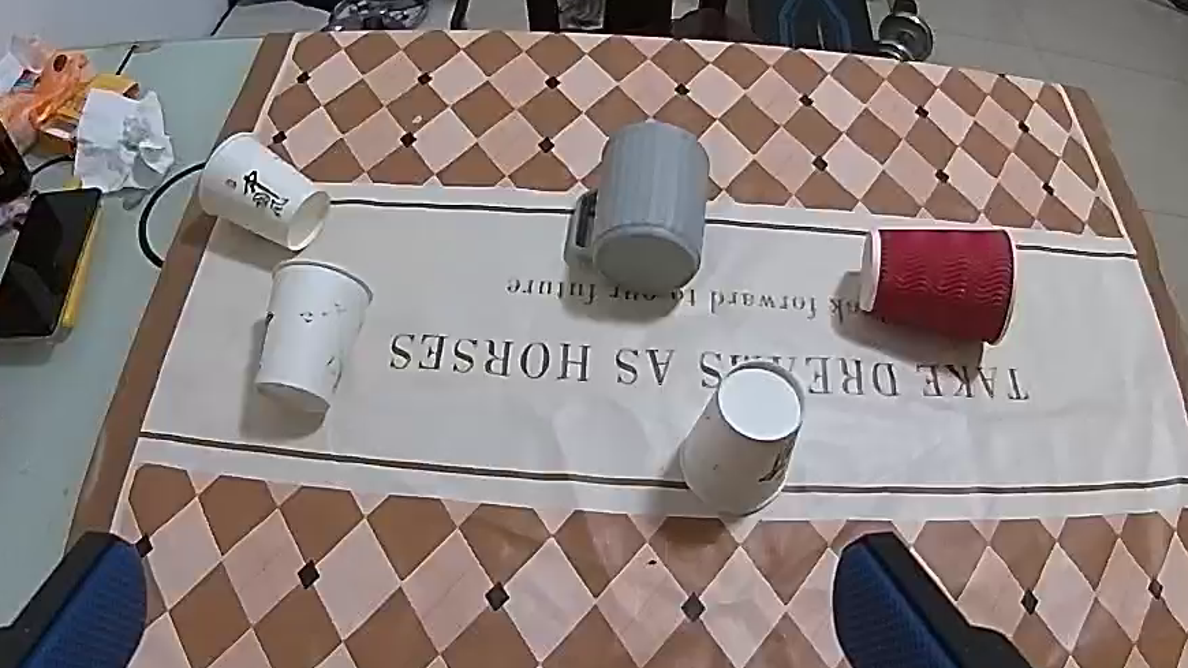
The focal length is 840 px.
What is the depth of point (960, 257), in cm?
46.4
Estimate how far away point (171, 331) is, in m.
0.53
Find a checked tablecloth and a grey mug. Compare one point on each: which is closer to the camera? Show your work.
Checked tablecloth: pixel (479, 665), depth: about 39.7 cm
Grey mug: pixel (643, 223), depth: about 49.2 cm
Comparison: 39.7 < 49.2
Answer: checked tablecloth
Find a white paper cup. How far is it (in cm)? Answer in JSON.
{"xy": [738, 439], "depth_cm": 39.9}
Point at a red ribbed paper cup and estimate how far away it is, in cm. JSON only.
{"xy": [944, 283], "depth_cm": 46.6}
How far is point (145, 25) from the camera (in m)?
0.98
